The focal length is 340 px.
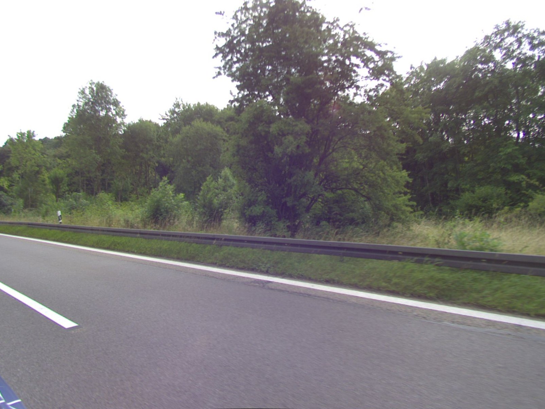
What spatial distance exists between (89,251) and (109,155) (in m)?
54.0

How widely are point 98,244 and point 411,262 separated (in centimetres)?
1153

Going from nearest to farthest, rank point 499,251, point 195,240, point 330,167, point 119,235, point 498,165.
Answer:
point 499,251, point 195,240, point 330,167, point 119,235, point 498,165

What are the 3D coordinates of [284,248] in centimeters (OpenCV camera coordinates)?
(28, 102, 805)

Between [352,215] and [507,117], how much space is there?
2897cm

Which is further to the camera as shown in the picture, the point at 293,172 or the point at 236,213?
the point at 236,213

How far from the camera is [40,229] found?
1906cm

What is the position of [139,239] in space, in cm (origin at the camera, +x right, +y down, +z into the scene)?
(-510, 130, 1285)

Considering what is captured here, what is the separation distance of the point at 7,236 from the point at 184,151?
1994 centimetres

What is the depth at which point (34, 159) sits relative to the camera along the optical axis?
63634mm

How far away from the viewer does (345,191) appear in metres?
12.9

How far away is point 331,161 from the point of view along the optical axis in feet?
38.4

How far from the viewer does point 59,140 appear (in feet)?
181

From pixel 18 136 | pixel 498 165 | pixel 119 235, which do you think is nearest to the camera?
pixel 119 235

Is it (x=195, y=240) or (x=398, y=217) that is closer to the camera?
(x=195, y=240)

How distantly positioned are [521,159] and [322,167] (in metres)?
25.2

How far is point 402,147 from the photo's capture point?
33.8 ft

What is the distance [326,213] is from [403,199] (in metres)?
2.91

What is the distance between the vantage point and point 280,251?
830 cm

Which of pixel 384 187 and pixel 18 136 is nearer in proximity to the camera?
pixel 384 187

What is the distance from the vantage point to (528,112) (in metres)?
29.6

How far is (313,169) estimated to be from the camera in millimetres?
12860

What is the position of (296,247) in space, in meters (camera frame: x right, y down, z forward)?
(0.55, 0.97, 7.88)
